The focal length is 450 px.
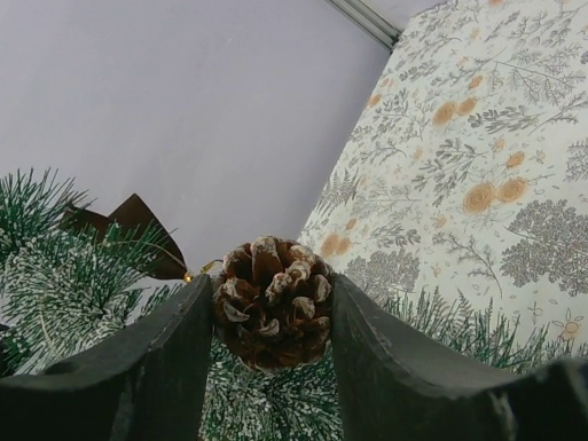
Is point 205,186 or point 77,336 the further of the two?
point 205,186

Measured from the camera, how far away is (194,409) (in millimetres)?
114

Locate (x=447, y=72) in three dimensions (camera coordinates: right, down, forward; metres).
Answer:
(0.231, -0.223, 0.690)

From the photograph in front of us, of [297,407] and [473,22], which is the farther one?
[473,22]

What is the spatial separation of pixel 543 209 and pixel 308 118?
0.561 meters

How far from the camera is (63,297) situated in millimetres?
187

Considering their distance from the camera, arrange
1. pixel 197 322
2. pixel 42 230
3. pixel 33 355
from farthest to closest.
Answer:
pixel 42 230, pixel 33 355, pixel 197 322

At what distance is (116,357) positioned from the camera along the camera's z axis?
7.8 cm

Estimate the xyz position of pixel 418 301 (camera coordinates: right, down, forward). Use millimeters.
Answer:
(141, 93, 515)

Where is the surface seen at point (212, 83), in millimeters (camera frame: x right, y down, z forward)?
(-153, -258, 839)

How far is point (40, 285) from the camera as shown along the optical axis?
18.7 centimetres

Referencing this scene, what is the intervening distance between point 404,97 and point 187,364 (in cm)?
73.3

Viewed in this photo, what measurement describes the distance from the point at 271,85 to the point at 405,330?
0.839m

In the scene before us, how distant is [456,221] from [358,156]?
12.23 inches

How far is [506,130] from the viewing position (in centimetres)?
53.0

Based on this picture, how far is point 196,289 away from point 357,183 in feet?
2.158

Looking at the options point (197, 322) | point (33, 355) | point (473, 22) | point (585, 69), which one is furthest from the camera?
point (473, 22)

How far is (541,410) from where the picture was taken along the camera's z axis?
0.038m

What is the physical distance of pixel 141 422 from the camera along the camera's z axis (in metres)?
0.071

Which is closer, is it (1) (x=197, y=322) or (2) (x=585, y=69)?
(1) (x=197, y=322)

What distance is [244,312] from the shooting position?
13.1cm

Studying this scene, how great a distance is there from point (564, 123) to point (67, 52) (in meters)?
0.739

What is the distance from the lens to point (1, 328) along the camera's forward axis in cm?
48.8
